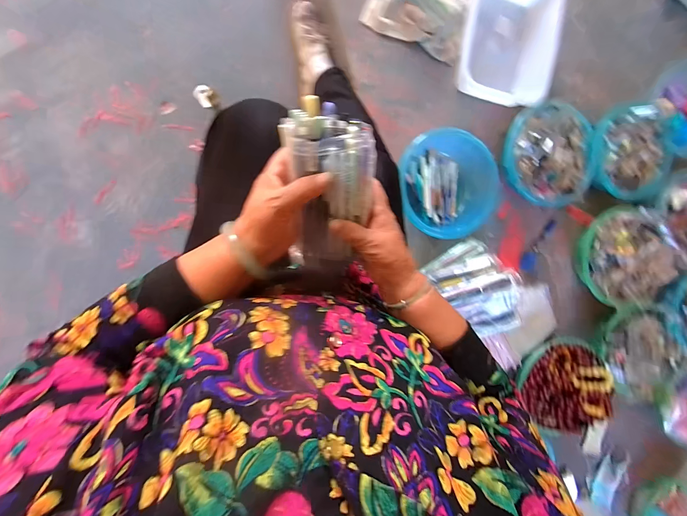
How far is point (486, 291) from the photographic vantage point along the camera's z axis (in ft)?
2.013

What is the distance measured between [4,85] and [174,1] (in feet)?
1.486

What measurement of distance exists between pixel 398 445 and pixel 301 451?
0.232 feet

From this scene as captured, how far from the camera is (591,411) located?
2.151 ft

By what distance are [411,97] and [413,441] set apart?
0.705 metres

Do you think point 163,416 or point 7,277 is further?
point 7,277

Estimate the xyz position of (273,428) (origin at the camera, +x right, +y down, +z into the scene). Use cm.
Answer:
(-4.8, 11.7, 20.1)

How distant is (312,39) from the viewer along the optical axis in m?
0.689

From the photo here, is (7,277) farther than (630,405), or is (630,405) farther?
(630,405)

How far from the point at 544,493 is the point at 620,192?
812 mm

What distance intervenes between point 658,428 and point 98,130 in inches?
66.26

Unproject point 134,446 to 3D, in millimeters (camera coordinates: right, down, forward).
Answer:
(-120, 108, 169)

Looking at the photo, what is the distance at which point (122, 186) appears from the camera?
73.6 cm

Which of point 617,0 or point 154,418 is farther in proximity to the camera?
point 617,0

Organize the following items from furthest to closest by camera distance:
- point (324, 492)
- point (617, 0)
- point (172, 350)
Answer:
point (617, 0), point (172, 350), point (324, 492)

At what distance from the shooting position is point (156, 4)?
0.708m

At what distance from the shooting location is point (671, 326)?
0.777m

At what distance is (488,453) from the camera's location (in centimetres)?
20.6

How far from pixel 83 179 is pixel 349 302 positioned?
770 mm

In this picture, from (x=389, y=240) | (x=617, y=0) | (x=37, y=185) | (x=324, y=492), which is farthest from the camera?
(x=617, y=0)

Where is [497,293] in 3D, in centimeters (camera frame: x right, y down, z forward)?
(32.0, 7.3, 60.9)

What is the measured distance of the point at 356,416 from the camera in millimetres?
212

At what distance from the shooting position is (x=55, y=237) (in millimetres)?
716
